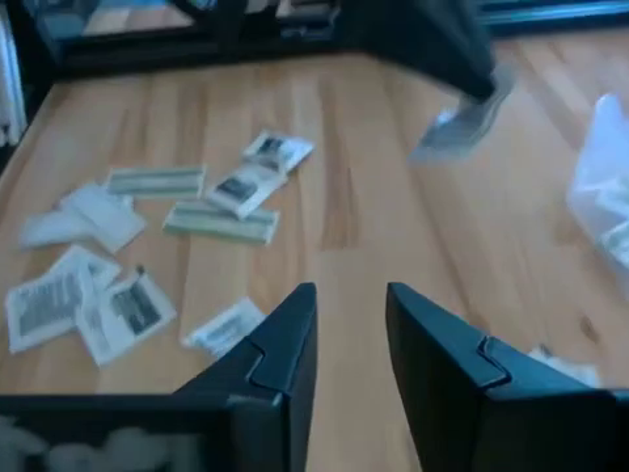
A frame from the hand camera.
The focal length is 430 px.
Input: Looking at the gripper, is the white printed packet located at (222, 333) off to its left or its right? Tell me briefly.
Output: Left, I think.
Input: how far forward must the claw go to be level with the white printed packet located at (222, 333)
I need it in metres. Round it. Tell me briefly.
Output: 0.14 metres ahead.
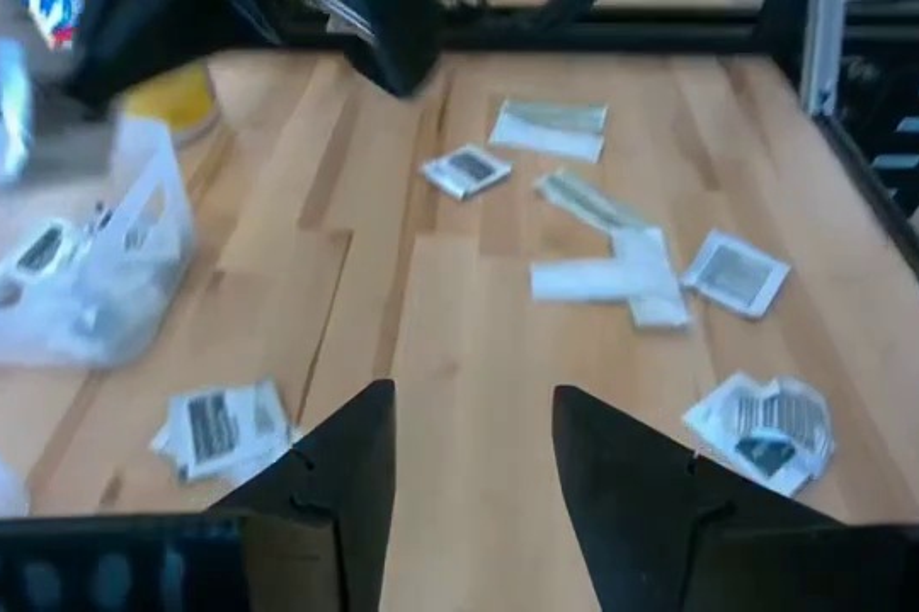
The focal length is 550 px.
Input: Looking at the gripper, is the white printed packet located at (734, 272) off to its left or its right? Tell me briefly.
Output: Right, I think.
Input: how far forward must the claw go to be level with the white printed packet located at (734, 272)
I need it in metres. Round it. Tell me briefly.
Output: 0.24 metres ahead.
